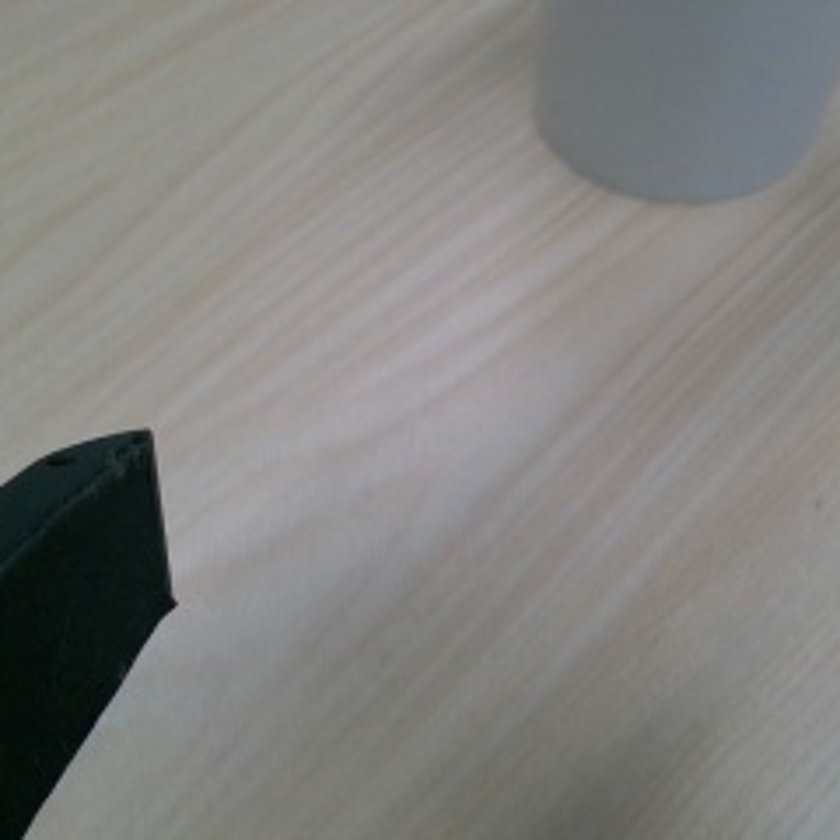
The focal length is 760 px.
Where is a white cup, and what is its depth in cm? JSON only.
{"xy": [684, 82], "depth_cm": 17.7}
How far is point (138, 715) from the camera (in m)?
0.149
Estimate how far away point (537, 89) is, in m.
0.221
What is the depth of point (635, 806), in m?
0.137
